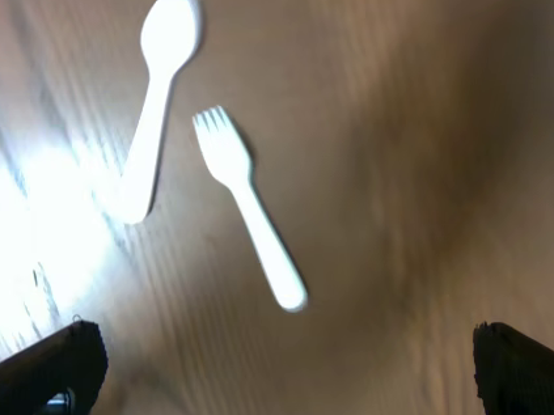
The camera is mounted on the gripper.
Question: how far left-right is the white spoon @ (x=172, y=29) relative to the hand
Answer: Probably 7 centimetres to the left.

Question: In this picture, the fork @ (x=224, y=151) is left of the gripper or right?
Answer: My answer: left.

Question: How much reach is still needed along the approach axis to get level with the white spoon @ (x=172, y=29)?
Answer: About 23 centimetres along the axis.

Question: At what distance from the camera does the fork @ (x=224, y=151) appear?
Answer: Estimated at 29 centimetres.

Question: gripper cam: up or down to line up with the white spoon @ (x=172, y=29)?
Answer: Up.

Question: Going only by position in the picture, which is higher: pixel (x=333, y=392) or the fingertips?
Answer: In the picture, the fingertips appear higher than pixel (x=333, y=392).

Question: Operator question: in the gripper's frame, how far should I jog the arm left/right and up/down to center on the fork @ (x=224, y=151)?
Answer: Shift 4 centimetres to the left and 3 centimetres down.

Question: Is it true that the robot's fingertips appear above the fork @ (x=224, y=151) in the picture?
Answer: No.

